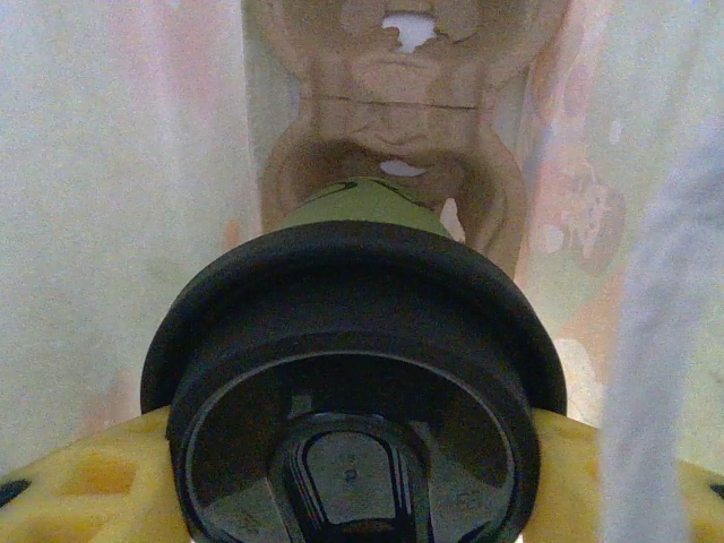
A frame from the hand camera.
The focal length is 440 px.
1. Determine whether the surface at 45,195 is located at a distance greater than 310 millimetres from the camera.
A. Yes
B. No
B. No
2. Range to the surface at 26,140?
A. 224 millimetres
B. 97 millimetres
C. 147 millimetres
D. 342 millimetres
A. 224 millimetres
3. quick check: the surface at 629,348 or the surface at 229,334 closer to cam?
A. the surface at 229,334
B. the surface at 629,348
A. the surface at 229,334
4. depth from camera for the surface at 265,523
A. 130 millimetres
B. 212 millimetres
C. 80 millimetres
D. 49 millimetres
C. 80 millimetres
5. If I'm looking through this camera, how far away is the surface at 251,445?
A. 74 millimetres
B. 185 millimetres
C. 47 millimetres
D. 117 millimetres
A. 74 millimetres
6. Depth estimate for the surface at 270,303, please.
A. 76 millimetres
B. 33 millimetres
C. 50 millimetres
A. 76 millimetres
